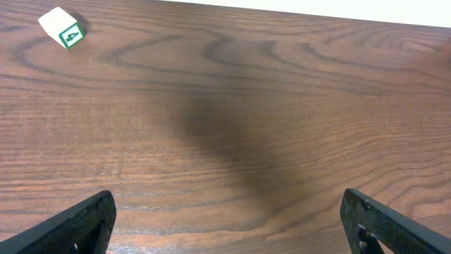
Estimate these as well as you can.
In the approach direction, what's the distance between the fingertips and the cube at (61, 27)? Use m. The cube at (61, 27) is 0.221 m ahead.
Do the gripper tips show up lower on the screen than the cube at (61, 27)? Yes.
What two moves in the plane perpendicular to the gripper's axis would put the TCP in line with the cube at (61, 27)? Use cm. You'd move 19.5 cm left and 6.6 cm up.
